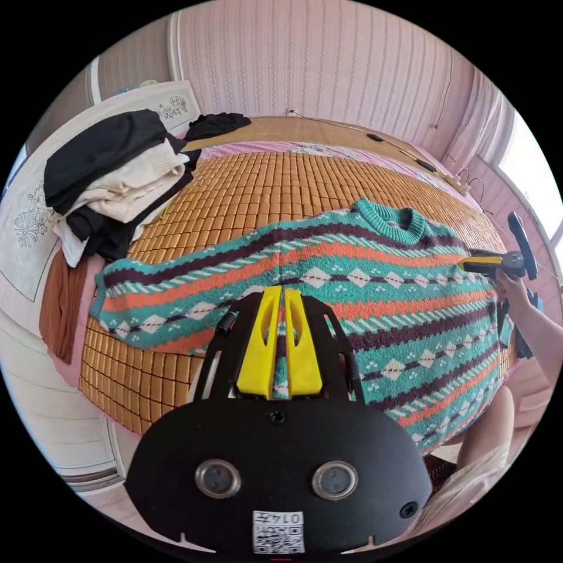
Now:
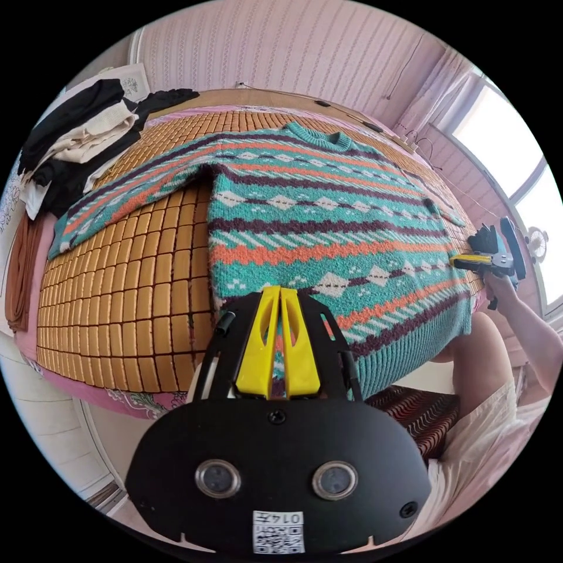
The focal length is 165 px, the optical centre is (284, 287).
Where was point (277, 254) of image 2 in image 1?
hidden
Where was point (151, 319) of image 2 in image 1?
hidden
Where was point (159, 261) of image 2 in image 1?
hidden
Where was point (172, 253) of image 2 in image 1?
hidden
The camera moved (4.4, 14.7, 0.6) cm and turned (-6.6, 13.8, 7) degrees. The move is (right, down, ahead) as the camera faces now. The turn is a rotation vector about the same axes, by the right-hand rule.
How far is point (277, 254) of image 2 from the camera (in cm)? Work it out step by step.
Same point in image 1: hidden, so can't triangulate
Depth ≈ 19.5 cm
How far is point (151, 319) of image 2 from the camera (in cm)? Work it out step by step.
Same point in image 1: hidden, so can't triangulate
Depth ≈ 15.4 cm
